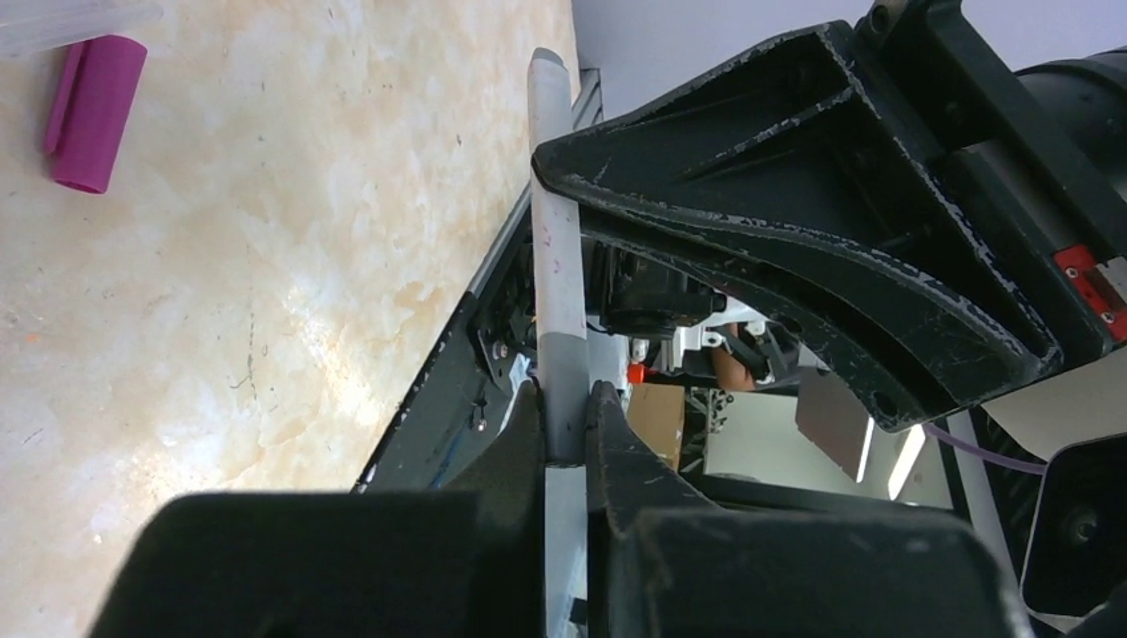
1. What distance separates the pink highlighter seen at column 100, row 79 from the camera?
The camera is 145 millimetres from the pink highlighter seen at column 100, row 79.
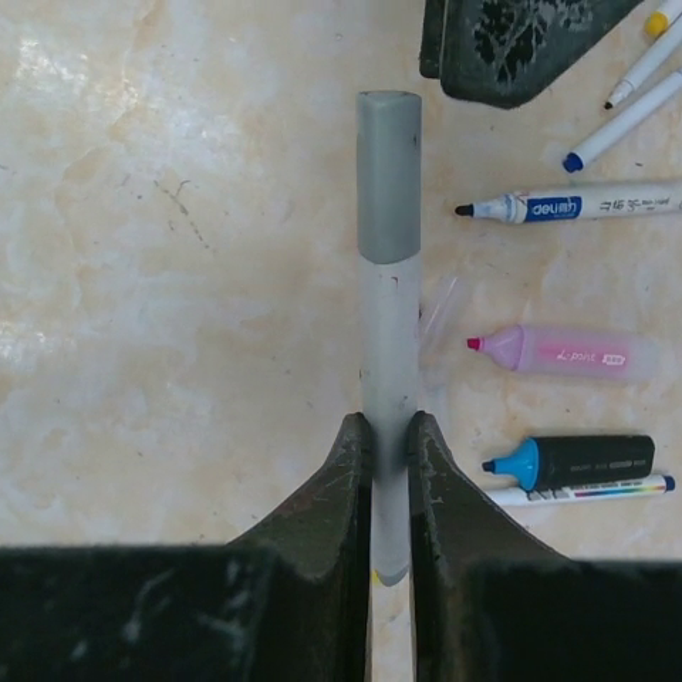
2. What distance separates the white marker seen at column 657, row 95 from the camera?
The camera is 290 millimetres from the white marker seen at column 657, row 95.
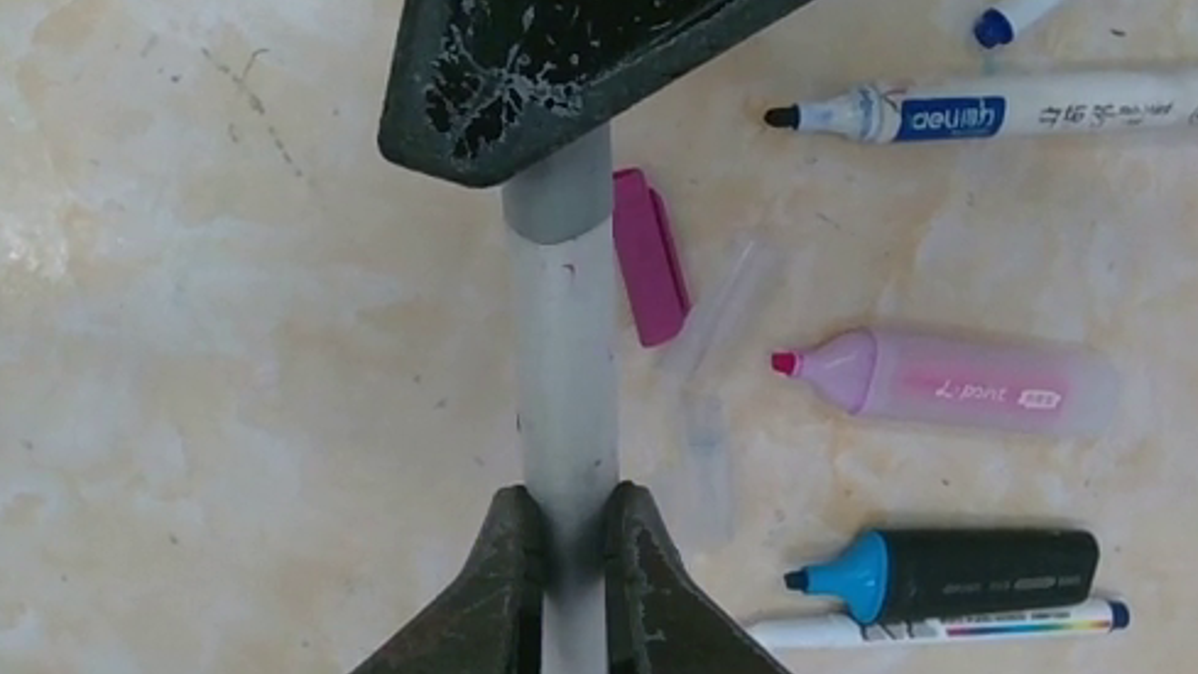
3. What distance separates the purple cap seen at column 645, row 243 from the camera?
The camera is 251 millimetres from the purple cap seen at column 645, row 243.
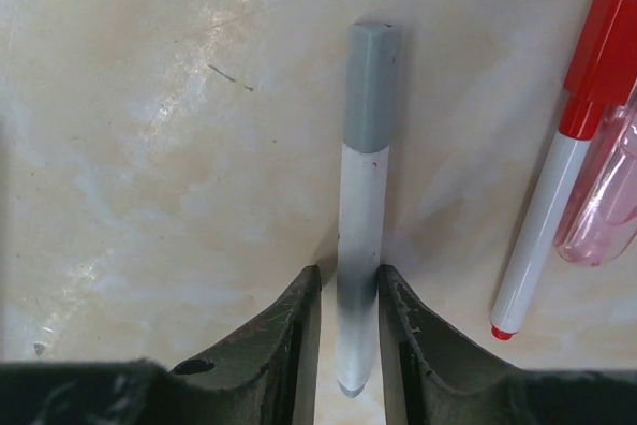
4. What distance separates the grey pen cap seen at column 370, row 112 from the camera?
The camera is 118 millimetres from the grey pen cap seen at column 370, row 112.
